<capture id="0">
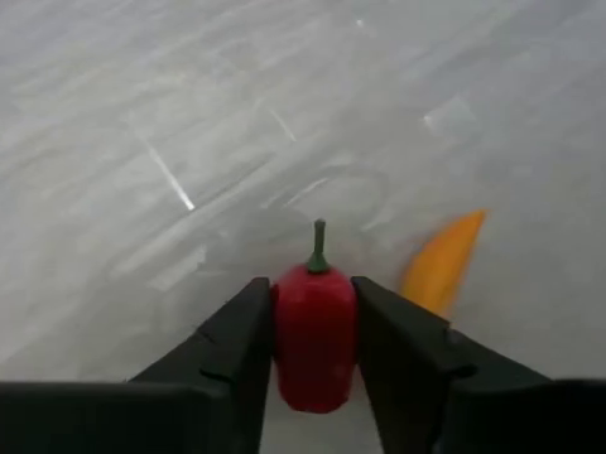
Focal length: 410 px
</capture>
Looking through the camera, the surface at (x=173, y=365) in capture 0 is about 6.2 cm away.
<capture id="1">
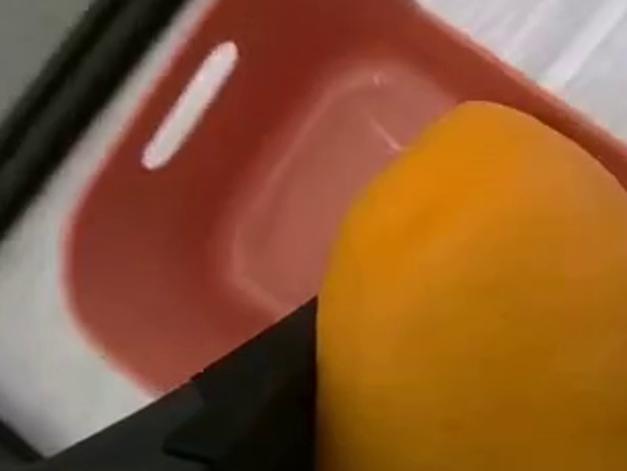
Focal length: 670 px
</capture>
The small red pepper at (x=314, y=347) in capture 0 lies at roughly 9.3 cm from the camera.
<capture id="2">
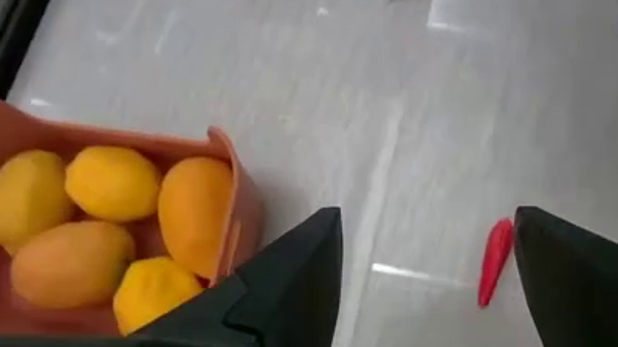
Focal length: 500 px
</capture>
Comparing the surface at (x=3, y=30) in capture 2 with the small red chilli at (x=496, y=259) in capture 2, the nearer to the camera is the small red chilli at (x=496, y=259) in capture 2.
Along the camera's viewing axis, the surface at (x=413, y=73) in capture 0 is 12.2 cm out.
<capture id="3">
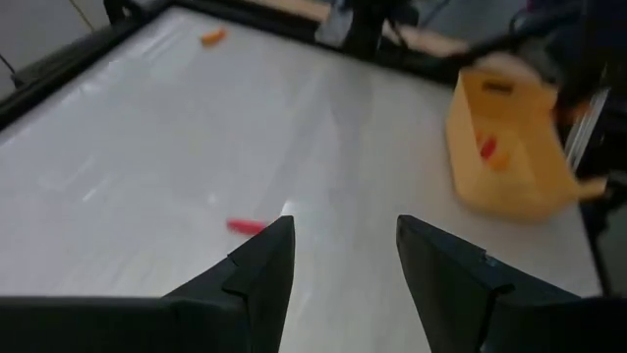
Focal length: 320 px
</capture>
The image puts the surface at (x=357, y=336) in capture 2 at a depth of 31.9 cm.
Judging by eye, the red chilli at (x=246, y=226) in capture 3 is 34.2 cm from the camera.
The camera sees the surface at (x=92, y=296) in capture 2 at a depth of 32.7 cm.
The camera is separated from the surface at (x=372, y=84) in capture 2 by 36.1 cm.
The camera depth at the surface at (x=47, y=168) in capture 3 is 35.9 cm.
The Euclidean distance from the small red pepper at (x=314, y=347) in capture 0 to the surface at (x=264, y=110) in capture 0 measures 6.6 cm.
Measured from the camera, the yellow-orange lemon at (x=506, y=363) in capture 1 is 7.0 cm away.
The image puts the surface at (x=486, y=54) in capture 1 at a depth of 20.1 cm.
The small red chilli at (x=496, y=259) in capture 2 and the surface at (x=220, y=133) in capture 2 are 18.0 cm apart.
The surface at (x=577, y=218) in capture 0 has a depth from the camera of 12.5 cm.
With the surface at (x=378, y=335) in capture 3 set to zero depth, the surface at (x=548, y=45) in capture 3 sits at 21.2 cm.
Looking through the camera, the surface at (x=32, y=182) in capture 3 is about 34.5 cm away.
